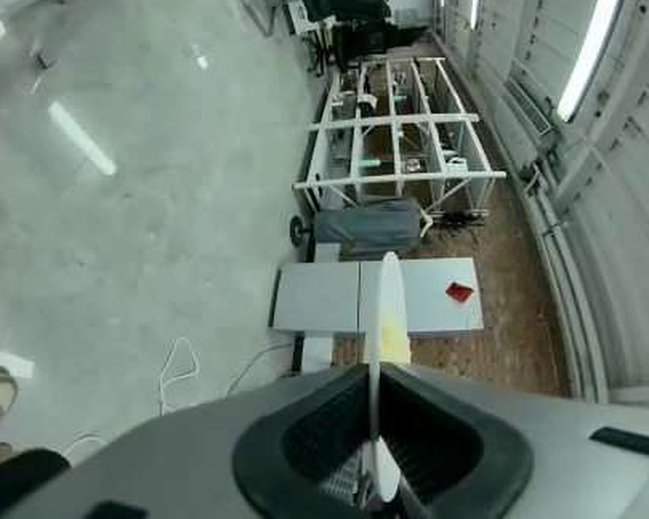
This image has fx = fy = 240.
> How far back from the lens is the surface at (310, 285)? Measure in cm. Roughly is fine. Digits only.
182
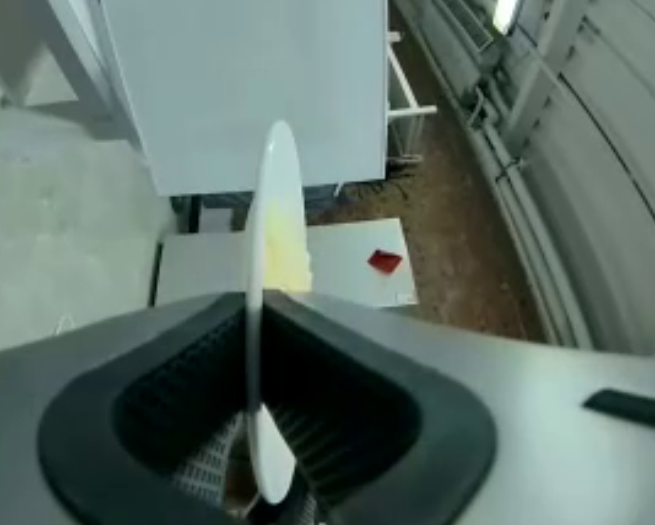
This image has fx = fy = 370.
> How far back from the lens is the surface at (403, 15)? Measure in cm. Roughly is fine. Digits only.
354
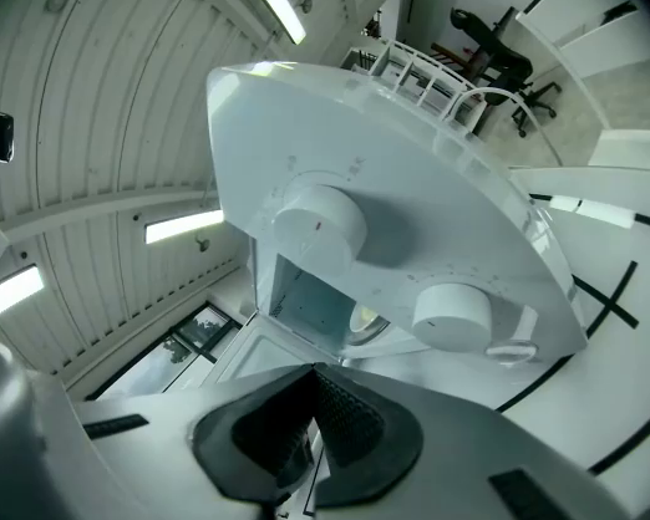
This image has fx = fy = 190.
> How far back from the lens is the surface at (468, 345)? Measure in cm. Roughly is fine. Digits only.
7
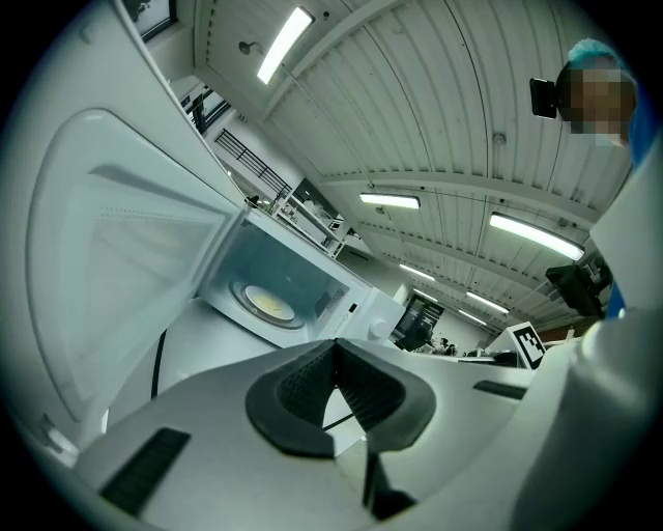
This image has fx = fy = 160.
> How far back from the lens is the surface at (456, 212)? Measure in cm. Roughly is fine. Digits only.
195
